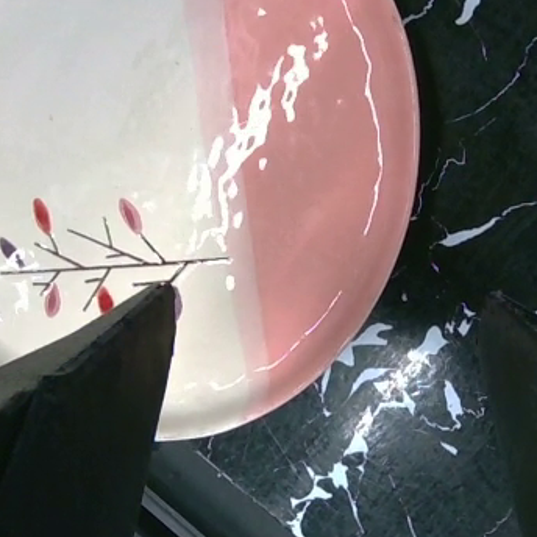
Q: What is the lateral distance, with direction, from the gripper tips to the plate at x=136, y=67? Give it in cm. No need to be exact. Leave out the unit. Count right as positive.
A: -6
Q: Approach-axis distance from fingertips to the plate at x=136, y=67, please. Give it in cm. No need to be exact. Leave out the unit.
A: 9
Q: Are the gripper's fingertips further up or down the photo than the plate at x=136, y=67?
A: down
